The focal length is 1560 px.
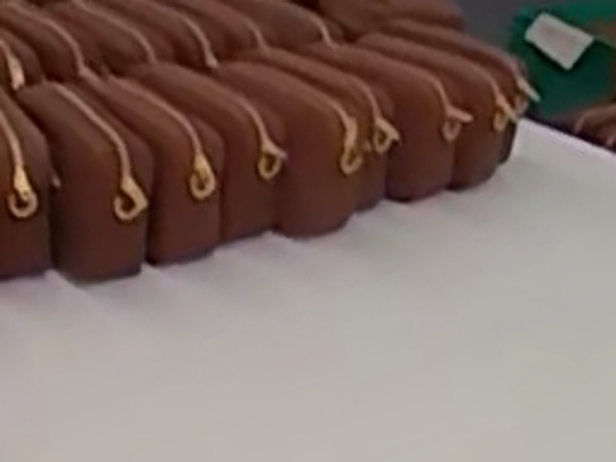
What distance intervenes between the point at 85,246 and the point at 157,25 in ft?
1.24

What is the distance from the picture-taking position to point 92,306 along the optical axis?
127.8 cm

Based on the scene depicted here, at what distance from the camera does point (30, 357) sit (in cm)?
120.3

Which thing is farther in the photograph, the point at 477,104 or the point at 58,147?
the point at 477,104

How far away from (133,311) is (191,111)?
185mm

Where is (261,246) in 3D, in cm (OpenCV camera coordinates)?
(-4.1, 1.4, 136.0)

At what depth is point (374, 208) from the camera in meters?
1.45

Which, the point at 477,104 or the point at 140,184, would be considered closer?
the point at 140,184

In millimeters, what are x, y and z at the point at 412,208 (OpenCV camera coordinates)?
(97, -21, 1456)

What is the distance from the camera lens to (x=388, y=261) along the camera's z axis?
1387 millimetres

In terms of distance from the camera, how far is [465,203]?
1493 mm

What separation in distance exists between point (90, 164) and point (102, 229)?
0.06 metres

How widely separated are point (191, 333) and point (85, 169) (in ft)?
0.51

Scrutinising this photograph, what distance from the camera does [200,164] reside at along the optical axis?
1271 mm

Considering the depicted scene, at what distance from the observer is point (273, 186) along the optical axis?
138.6cm

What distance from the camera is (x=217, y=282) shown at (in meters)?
1.31

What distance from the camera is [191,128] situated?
128.5 centimetres

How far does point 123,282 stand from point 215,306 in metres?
0.08

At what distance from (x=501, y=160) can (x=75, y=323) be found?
539mm

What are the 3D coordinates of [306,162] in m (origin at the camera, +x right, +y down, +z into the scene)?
(-0.001, -0.061, 1.390)

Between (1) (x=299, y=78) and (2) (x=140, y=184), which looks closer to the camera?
(2) (x=140, y=184)
